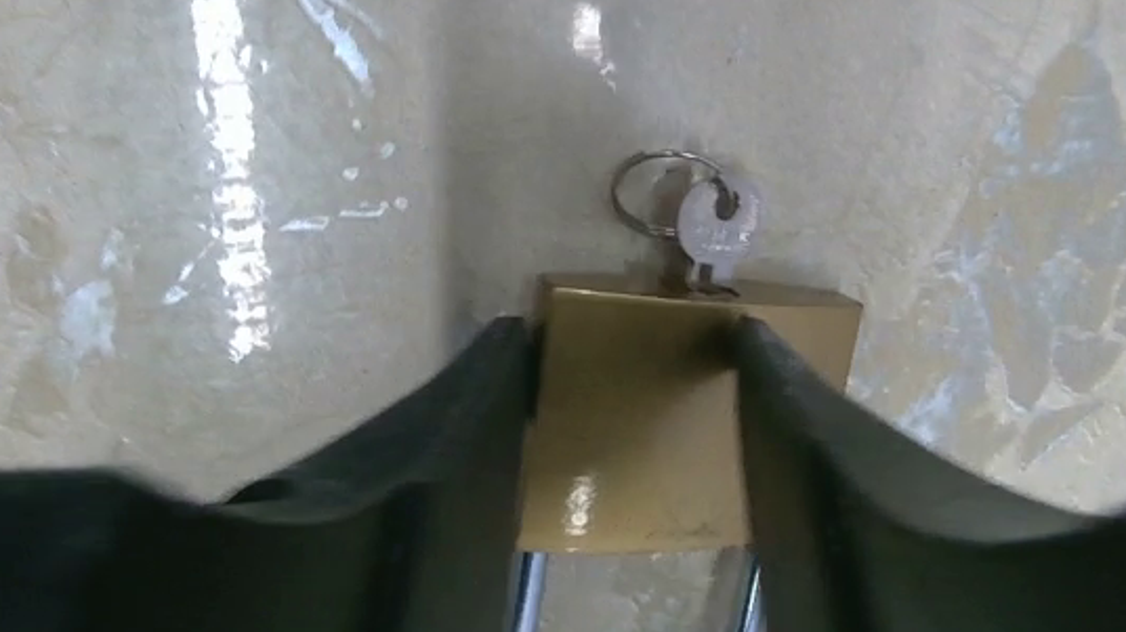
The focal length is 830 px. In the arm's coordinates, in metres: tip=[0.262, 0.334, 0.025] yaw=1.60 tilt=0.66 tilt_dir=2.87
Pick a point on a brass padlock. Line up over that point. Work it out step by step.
Brass padlock: pixel (635, 416)
Where the gripper would land: (632, 336)
Offset right in the image: about 0.000 m
Offset up in the image: about -0.015 m
Image right, in the arm's axes = (cos(yaw), sin(yaw)) = (cos(1.60), sin(1.60)) = (-0.029, 1.000)
Image up, in the arm's axes = (-sin(yaw), cos(yaw)) = (-1.000, -0.029)
Move = offset right * image right + offset up * image up = 0.000 * (-0.029, 1.000) + (-0.015) * (-1.000, -0.029) = (0.015, 0.000) m
Goal = tip + move = (0.262, 0.334) + (0.015, 0.000) = (0.277, 0.334) m
Length of the move = sqrt(0.015^2 + 0.000^2) = 0.015 m
Lined up before moving (within 0.02 m)? 0.015 < 0.02, so yes
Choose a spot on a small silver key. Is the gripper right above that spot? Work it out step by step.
Small silver key: pixel (711, 225)
Where the gripper would land: (632, 336)
Offset right in the image: about 0.018 m
Offset up in the image: about 0.016 m
Image right, in the arm's axes = (cos(yaw), sin(yaw)) = (cos(1.60), sin(1.60)) = (-0.029, 1.000)
Image up, in the arm's axes = (-sin(yaw), cos(yaw)) = (-1.000, -0.029)
Move = offset right * image right + offset up * image up = 0.018 * (-0.029, 1.000) + 0.016 * (-1.000, -0.029) = (-0.017, 0.018) m
Goal = tip + move = (0.262, 0.334) + (-0.017, 0.018) = (0.245, 0.352) m
Length of the move = sqrt((-0.017)^2 + 0.018^2) = 0.025 m
Lined up (within 0.02 m)? 0.025 >= 0.02, so no
